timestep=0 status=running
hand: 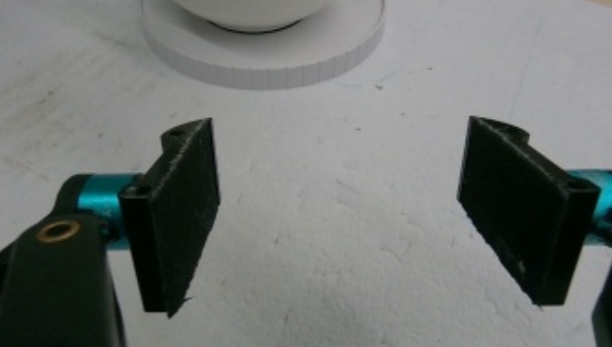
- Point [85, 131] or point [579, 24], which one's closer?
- Point [85, 131].
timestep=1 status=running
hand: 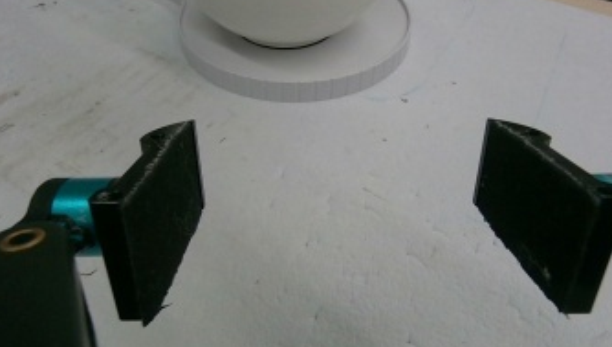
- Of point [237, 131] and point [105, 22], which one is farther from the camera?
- Point [105, 22].
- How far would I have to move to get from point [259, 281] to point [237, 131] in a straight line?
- 93mm.
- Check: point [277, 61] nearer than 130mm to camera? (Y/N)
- N.
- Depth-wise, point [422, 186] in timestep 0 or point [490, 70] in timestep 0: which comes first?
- Point [422, 186] in timestep 0.
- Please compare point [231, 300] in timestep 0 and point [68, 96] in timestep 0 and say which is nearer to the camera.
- Point [231, 300] in timestep 0.
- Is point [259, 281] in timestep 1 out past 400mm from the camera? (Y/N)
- N.
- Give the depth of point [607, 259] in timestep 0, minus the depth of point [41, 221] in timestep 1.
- 101mm.
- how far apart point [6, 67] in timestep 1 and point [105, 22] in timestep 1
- 74mm.
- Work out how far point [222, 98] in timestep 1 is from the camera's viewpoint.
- 245mm.
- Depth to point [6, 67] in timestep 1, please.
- 263mm.
